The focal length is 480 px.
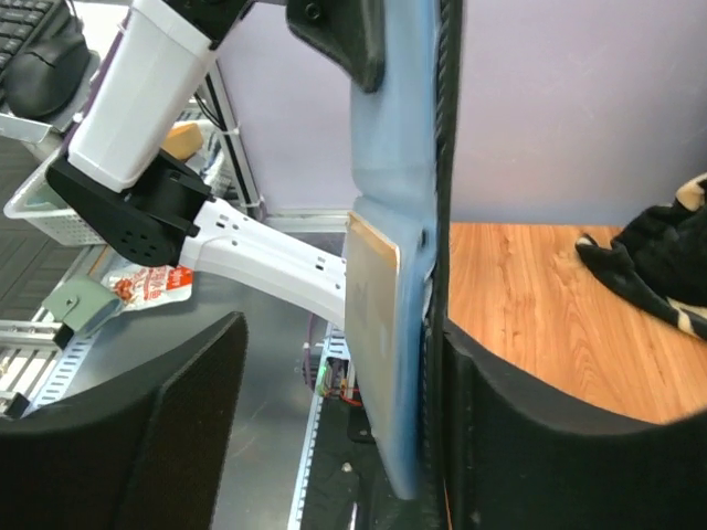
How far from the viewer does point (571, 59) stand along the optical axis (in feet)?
1.962

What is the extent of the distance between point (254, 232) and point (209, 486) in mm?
373

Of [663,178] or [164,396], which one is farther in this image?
[663,178]

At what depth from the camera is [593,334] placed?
60.3 cm

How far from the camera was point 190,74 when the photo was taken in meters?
0.318

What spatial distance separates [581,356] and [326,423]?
1.059 ft

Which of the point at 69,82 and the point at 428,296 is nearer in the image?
the point at 428,296

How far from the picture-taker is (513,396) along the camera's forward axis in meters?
0.081

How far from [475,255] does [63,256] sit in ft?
6.719

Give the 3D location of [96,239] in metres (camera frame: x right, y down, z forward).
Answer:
(-0.440, -0.044, 0.811)

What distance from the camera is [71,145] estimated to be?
0.380m

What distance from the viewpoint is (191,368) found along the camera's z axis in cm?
9.8

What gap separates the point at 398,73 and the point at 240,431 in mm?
523

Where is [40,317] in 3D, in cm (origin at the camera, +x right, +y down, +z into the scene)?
(-47.5, 7.9, 71.7)

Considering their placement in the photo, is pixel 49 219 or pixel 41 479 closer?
pixel 41 479

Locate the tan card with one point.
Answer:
(369, 331)

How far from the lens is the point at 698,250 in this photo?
1.819ft

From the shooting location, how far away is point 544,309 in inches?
25.16
